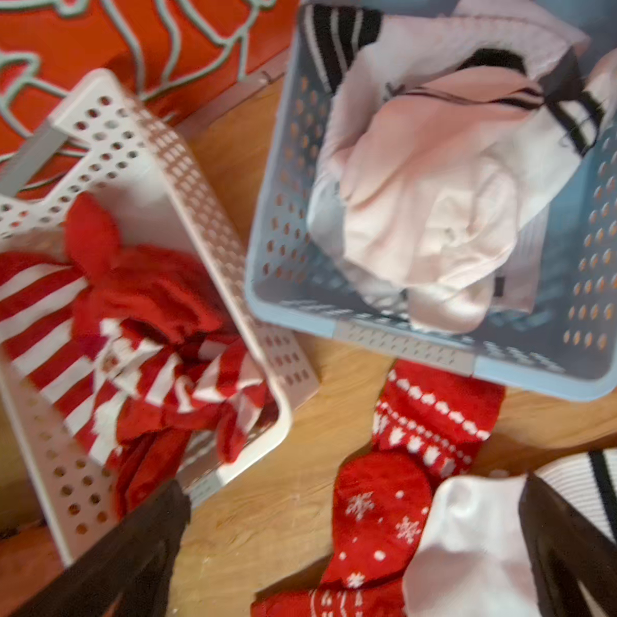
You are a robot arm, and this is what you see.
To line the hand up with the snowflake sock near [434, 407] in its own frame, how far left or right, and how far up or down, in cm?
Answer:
right 5.9 cm, down 9.5 cm
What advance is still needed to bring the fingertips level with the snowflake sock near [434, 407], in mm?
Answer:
137 mm
